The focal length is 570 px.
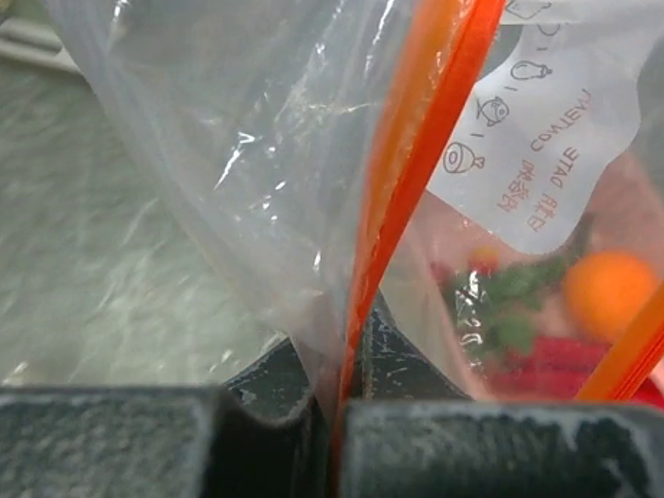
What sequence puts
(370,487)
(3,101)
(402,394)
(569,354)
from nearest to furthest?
(370,487) → (402,394) → (569,354) → (3,101)

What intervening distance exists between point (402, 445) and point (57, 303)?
1.563 feet

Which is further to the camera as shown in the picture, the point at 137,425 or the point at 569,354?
the point at 569,354

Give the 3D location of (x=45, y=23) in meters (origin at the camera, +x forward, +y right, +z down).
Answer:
(0.516, -0.255, -0.202)

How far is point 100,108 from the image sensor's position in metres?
0.525

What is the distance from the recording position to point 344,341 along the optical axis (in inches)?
3.99

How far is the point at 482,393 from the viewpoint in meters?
0.410

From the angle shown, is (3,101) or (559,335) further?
(3,101)

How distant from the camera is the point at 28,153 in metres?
0.503

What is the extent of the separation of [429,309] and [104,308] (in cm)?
25.1

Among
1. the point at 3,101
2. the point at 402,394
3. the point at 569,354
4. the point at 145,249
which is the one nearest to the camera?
the point at 402,394

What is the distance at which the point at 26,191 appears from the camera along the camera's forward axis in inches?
19.31

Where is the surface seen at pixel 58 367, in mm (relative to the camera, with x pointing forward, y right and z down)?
(439, -201, 87)

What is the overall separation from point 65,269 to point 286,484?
1.511ft

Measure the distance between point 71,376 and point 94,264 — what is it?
8.7 centimetres

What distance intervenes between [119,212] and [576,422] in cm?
49.5

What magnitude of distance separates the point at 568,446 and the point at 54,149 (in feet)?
1.794

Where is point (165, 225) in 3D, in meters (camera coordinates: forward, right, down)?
(0.486, -0.138, -0.020)

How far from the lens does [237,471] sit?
0.046 m

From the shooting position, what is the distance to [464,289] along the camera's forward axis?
0.443m

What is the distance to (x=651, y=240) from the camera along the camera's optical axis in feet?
1.433

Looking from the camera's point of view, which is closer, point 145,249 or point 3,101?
point 145,249

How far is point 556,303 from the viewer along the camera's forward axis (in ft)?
1.454
